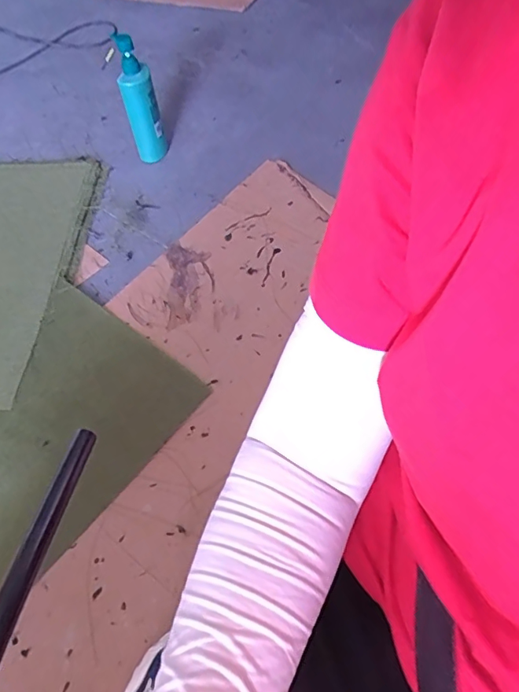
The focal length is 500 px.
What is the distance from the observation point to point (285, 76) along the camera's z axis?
138.4cm

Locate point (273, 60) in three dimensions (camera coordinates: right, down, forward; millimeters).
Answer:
(40, -819, 1425)

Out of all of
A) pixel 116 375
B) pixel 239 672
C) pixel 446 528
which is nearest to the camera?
pixel 239 672

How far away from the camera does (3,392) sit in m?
0.835

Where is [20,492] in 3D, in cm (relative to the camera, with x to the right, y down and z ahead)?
(-36.2, 22.2, 75.0)

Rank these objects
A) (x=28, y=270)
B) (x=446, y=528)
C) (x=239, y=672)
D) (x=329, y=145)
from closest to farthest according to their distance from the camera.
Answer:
(x=239, y=672) < (x=446, y=528) < (x=28, y=270) < (x=329, y=145)

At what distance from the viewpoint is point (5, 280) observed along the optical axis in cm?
93.5

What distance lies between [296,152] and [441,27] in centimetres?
103.9

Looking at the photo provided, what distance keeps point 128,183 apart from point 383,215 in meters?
1.025

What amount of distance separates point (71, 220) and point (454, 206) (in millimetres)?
1004

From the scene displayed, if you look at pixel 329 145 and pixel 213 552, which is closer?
pixel 213 552

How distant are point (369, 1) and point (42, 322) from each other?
4.904ft

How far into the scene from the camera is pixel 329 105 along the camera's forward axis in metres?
1.281

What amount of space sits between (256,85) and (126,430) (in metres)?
1.038

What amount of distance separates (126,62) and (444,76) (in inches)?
39.99

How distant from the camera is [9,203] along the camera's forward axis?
41.64 inches

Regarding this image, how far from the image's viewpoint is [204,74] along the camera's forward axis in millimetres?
1394

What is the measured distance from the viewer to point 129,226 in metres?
1.055

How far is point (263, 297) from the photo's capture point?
3.106 feet

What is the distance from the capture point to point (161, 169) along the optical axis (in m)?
1.151

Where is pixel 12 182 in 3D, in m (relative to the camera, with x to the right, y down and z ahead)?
(-0.556, -0.370, 1.119)

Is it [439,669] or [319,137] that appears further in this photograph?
[319,137]

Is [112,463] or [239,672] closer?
[239,672]
